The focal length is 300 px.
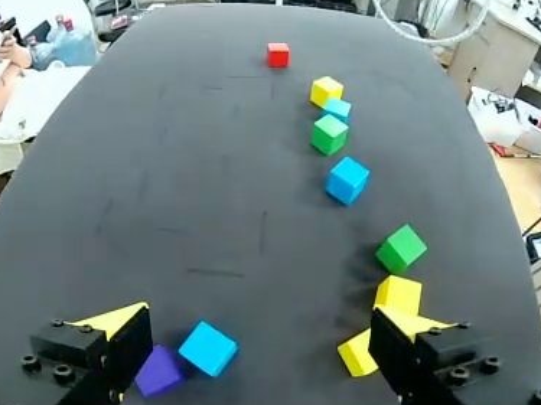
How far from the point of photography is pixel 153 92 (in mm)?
405

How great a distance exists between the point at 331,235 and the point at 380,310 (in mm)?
187

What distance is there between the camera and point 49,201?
28.7 centimetres

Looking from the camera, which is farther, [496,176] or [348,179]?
[496,176]

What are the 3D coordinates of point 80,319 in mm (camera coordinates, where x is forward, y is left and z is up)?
(217, 168, -105)

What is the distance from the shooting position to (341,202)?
30.7 centimetres

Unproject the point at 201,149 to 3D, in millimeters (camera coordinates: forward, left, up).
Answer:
(340, 80, 61)

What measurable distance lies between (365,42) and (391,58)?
0.226 ft

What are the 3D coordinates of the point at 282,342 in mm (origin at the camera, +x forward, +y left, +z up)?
(226, -10, -112)

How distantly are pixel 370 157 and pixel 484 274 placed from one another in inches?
7.55

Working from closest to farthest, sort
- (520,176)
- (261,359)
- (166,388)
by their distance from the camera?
(166,388) → (261,359) → (520,176)

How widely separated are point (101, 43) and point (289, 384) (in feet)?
5.091

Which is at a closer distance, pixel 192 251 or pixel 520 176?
pixel 192 251

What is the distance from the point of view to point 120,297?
236 millimetres

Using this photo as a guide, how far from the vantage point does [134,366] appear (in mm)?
83

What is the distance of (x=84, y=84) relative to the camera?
42.4cm

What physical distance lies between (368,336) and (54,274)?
28.9 centimetres

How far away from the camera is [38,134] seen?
35.2 centimetres

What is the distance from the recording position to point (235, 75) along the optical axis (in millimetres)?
433

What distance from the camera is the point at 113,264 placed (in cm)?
25.3

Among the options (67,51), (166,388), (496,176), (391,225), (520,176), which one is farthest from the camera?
(520,176)

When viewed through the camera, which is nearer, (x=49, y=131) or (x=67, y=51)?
(x=49, y=131)

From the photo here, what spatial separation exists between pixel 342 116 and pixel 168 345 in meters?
0.303
